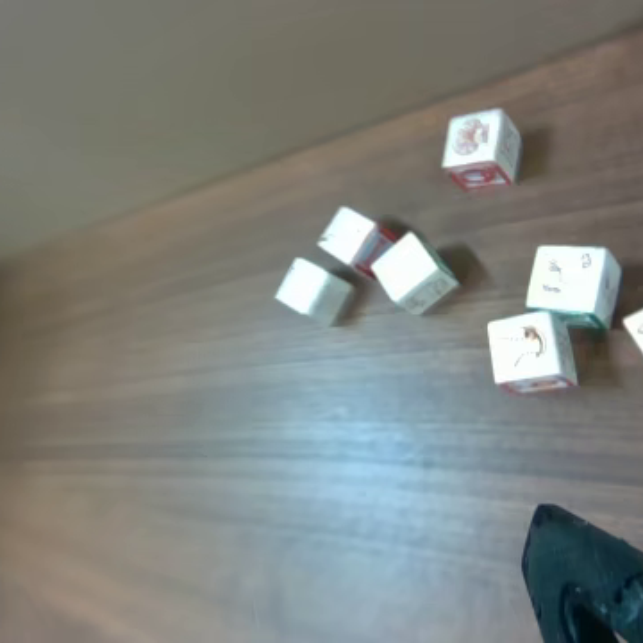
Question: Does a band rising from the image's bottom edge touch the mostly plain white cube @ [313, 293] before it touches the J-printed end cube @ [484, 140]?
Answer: Yes.

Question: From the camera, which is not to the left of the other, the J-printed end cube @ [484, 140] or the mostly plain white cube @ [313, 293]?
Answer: The J-printed end cube.

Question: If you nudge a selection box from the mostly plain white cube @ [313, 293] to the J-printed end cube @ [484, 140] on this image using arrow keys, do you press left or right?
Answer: Right.

